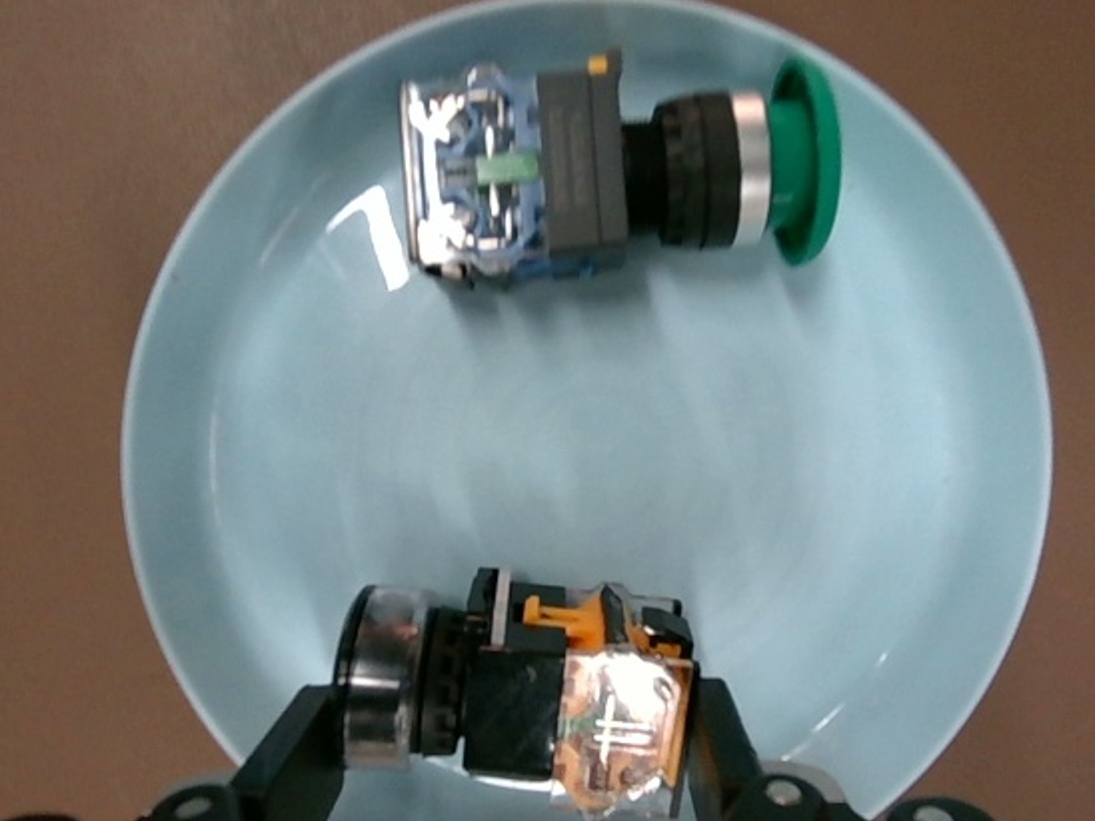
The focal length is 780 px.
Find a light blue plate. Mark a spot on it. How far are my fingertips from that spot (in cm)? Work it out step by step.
Where the fingertips would meet: pixel (515, 712), depth ≈ 16.4 cm
Light blue plate: pixel (804, 452), depth ≈ 16.9 cm
Ahead = object depth − fingertip depth = 16.9 − 16.4 = 0.5 cm
Right of the fingertips ≈ 6.3 cm
Down from the fingertips ≈ -5.5 cm
Distance = √(ahead² + right² + down²) = √(0.5² + 6.3² + (-5.5)²) = 8.4 cm
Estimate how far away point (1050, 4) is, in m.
0.171
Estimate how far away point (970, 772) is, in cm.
17.8
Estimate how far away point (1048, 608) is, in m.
0.177
